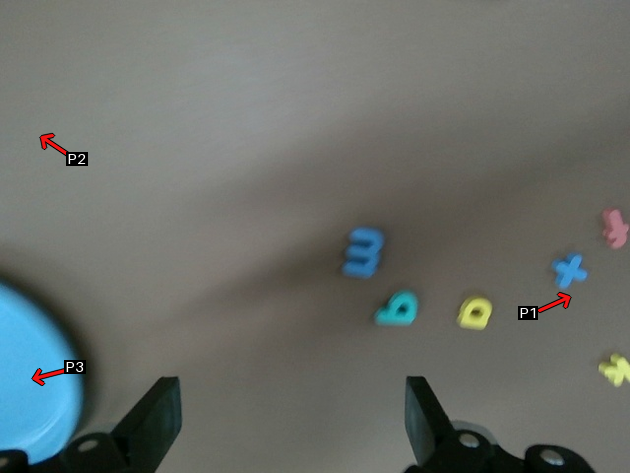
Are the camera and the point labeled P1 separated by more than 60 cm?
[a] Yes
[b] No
b
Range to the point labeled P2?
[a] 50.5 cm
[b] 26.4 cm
b
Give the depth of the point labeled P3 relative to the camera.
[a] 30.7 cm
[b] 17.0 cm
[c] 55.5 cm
a
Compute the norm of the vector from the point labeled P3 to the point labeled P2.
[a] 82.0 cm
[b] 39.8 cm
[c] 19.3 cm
c
